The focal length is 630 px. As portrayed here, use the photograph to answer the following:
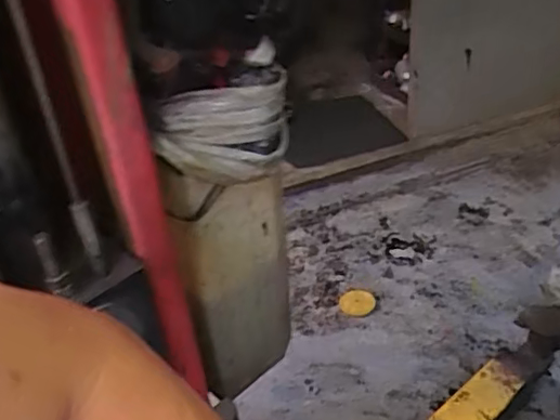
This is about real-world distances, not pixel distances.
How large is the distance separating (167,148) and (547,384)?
3.830 feet

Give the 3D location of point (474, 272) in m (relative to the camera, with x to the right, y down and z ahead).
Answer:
(0.565, 0.180, 1.821)

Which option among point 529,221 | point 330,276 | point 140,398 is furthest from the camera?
point 529,221

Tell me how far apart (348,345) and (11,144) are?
3.948 feet

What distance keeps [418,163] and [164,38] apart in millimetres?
1740

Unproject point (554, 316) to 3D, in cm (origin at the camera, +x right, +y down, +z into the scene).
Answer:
(63.4, 24.7, 145.1)

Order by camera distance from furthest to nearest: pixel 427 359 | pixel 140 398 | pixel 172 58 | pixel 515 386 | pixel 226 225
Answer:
pixel 427 359 → pixel 515 386 → pixel 226 225 → pixel 172 58 → pixel 140 398

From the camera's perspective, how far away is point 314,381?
153.9 cm

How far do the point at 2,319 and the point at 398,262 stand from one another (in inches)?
64.30

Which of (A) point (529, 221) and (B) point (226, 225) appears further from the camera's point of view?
(A) point (529, 221)

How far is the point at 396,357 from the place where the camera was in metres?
1.593

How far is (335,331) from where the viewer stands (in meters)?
1.660

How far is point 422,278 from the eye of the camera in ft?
5.871

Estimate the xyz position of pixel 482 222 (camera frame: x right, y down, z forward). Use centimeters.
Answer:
(64.4, 4.0, 199.7)

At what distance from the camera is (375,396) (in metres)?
1.501

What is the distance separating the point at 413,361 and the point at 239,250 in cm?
89.3

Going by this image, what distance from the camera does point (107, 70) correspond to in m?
0.578

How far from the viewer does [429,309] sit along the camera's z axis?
1.678 metres

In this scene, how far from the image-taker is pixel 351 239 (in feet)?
6.305

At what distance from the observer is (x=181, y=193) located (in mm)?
761

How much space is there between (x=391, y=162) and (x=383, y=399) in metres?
0.983

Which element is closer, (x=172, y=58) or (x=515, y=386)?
(x=172, y=58)

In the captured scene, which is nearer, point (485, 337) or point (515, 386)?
point (515, 386)
